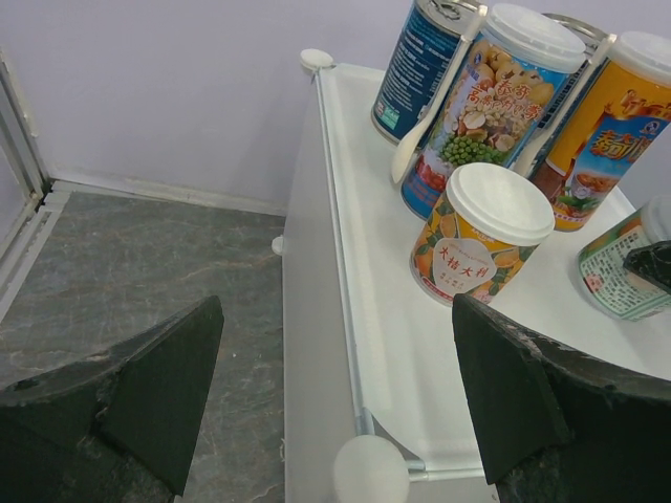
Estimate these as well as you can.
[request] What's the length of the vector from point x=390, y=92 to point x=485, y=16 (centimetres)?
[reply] Looks like 13.0 cm.
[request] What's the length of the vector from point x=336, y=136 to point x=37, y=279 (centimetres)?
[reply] Looks like 45.8 cm.
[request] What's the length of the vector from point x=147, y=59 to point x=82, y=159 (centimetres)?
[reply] Looks like 22.2 cm.
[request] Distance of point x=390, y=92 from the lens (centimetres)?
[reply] About 36.3 cm from the camera.
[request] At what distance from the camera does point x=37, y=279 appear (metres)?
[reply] Looks like 0.536 m.
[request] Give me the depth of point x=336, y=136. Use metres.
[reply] It's 0.357 m away.
